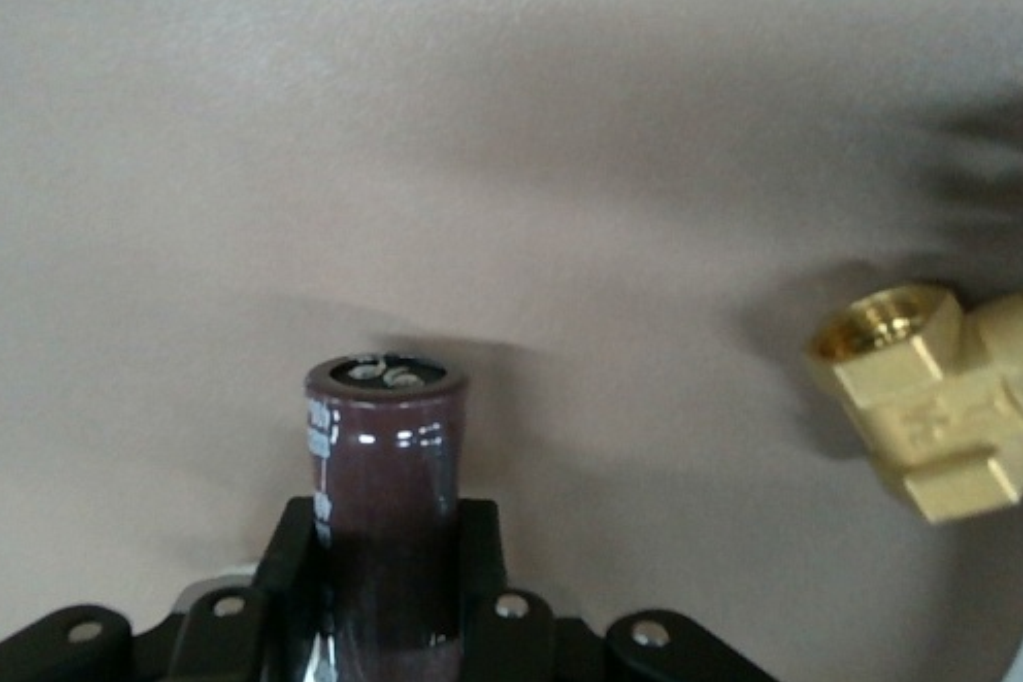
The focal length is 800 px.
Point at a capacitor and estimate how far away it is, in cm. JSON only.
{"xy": [386, 520], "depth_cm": 13.8}
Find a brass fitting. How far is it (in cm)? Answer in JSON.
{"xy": [939, 406], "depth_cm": 13.0}
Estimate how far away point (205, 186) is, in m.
0.172
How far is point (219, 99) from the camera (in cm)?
16.6
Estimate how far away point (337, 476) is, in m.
0.139
